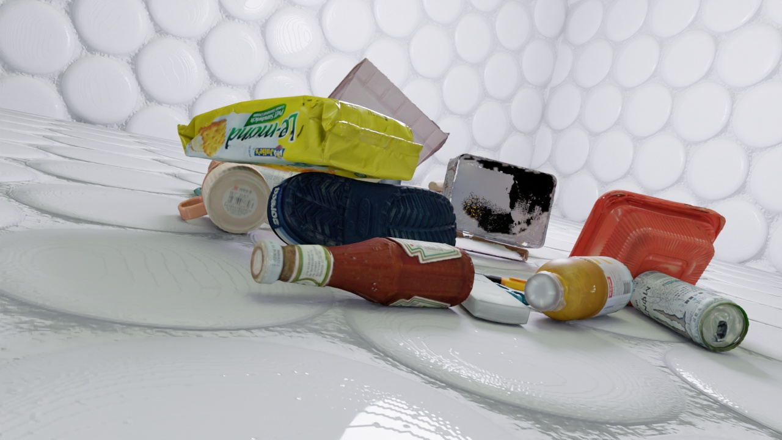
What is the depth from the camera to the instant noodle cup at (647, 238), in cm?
76.3
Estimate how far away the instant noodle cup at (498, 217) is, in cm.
115.6
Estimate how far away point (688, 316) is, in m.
0.629
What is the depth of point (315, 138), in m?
0.583
